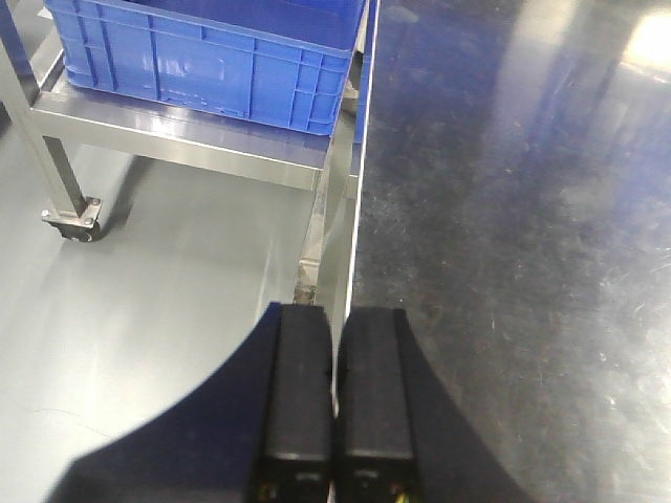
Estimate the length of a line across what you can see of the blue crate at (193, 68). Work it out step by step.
Real span ~ 41.3 cm
Edge pixels: (66, 68), (349, 68)
Apparent span = 349 - 66 = 283 px
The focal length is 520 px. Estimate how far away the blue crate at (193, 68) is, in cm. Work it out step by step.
Distance = focal length * real span / apparent span = 520 * 41.3 / 283 = 75.9 cm
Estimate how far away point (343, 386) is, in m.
0.094
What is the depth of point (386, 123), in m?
0.306
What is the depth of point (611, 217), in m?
0.304
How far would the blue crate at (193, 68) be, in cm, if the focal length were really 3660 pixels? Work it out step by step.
Distance = focal length * real span / apparent span = 3660 * 41.3 / 283 = 534.1 cm
